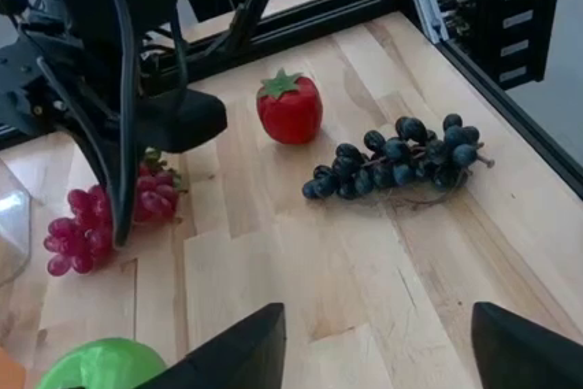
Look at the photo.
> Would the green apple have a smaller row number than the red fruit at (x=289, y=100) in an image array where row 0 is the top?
no
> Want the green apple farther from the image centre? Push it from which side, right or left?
right
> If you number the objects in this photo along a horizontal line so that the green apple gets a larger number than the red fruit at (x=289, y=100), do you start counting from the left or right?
right
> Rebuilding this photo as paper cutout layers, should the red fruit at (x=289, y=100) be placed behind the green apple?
yes
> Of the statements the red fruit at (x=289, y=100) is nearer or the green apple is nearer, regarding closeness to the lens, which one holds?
the green apple is nearer
